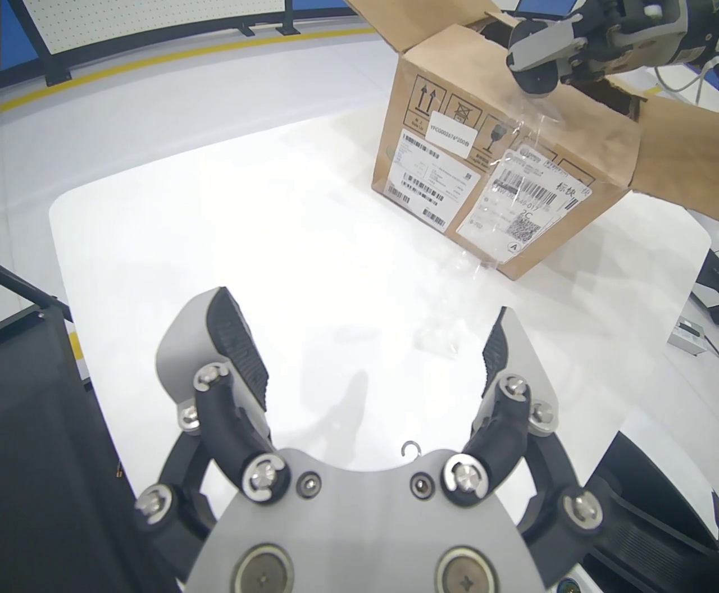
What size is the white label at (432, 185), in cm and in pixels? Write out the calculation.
True size ≈ 9.8 cm
Endpoints: (393, 161), (462, 204)
Size in pixels = sqrt((462 - 393)^2 + (204 - 161)^2) = 81 px
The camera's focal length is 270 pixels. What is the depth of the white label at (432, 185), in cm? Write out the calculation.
Depth = focal length * true size / size in pixels = 270 * 9.8 / 81 = 32.7 cm
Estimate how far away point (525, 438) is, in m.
0.07
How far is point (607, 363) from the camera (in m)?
0.32
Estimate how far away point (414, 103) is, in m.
0.26
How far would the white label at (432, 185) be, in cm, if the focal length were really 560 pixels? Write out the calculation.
Depth = focal length * true size / size in pixels = 560 * 9.8 / 81 = 67.8 cm
